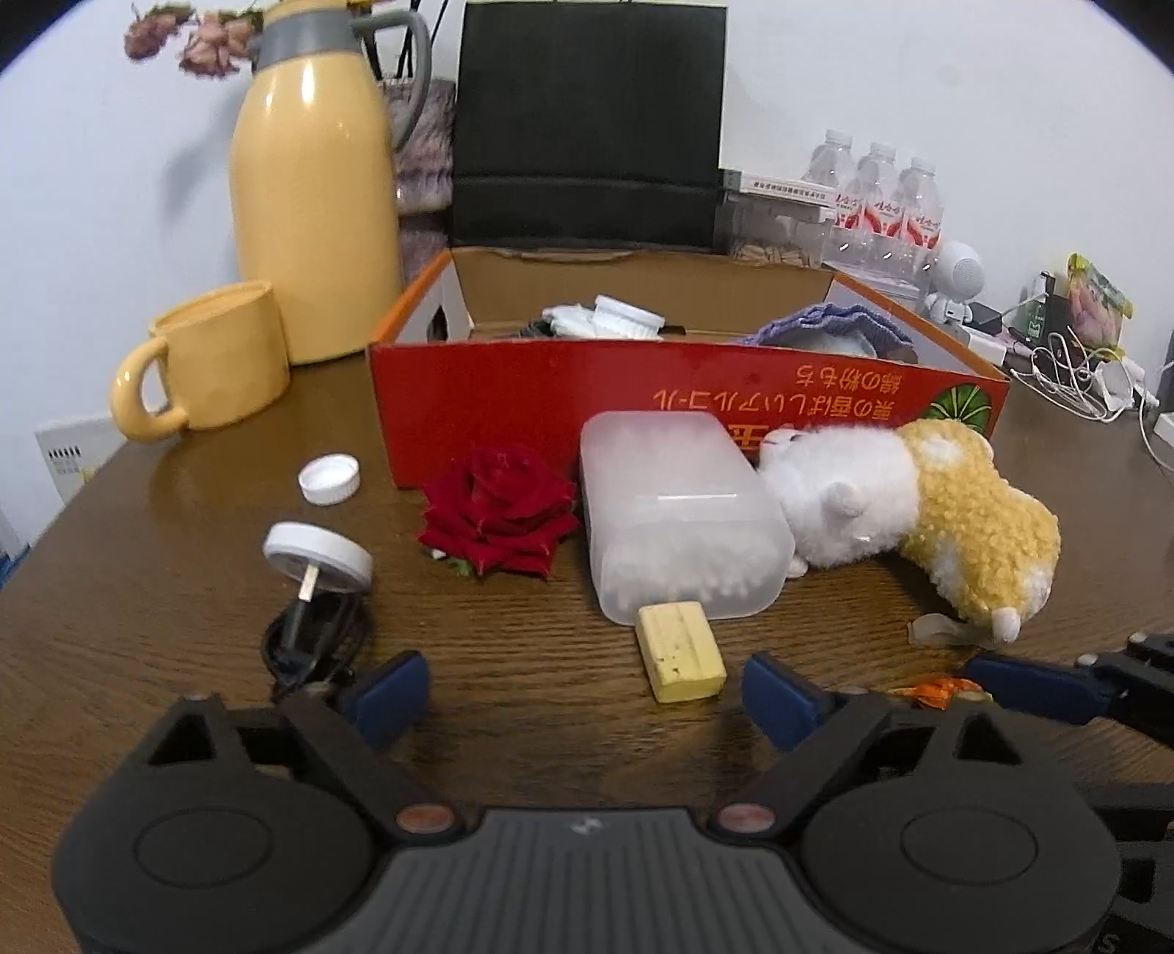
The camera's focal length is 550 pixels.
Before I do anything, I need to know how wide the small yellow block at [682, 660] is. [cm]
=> Maybe 2.3 cm.
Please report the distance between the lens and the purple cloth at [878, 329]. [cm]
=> Roughly 24.2 cm.
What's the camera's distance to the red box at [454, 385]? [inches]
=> I'd say 8.3 in.
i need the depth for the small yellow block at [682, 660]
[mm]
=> Roughly 159 mm from the viewpoint.
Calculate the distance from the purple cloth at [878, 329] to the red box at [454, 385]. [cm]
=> 21.3 cm or so.
